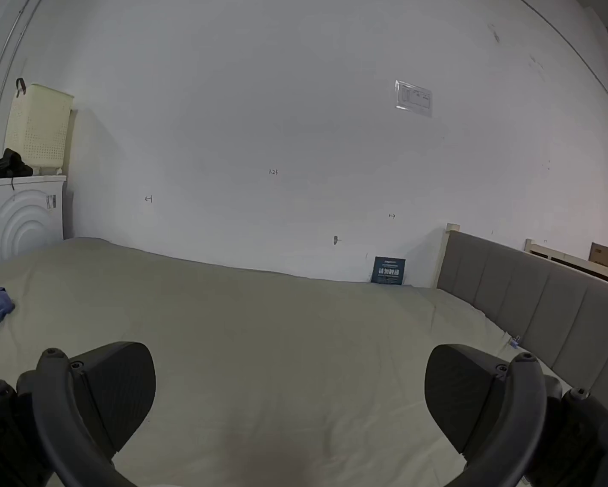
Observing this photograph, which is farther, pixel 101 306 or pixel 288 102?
pixel 288 102

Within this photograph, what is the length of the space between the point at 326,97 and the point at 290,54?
0.30m

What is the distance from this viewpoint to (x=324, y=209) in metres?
1.14

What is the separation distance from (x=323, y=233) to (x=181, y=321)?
0.76 metres

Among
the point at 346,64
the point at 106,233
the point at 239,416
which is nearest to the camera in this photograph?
the point at 239,416

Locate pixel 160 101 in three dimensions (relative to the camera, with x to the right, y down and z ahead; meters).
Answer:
(-0.746, -0.729, 0.968)

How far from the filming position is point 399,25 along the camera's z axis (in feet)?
3.03

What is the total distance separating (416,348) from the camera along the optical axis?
60.3 centimetres

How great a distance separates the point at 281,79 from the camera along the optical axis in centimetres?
99.1

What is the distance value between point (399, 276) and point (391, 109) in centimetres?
86.3

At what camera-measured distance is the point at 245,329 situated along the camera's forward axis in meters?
0.62

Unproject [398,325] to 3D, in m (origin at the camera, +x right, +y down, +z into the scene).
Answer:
(0.308, 0.271, 0.731)

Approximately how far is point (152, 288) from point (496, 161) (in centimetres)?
185.7

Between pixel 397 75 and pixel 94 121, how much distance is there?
5.722ft

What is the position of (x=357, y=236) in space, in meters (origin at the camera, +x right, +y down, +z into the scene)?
(0.261, -0.033, 1.174)

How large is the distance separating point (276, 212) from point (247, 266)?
299mm

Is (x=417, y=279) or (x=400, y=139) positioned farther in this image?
(x=417, y=279)

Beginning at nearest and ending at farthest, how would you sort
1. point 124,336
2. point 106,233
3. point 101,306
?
point 124,336, point 101,306, point 106,233

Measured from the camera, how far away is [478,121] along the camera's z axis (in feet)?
3.51

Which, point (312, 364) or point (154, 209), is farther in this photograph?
point (154, 209)

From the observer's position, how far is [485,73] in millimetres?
994

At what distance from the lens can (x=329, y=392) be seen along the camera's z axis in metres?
0.44

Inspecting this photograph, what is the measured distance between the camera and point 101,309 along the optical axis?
20.09 inches
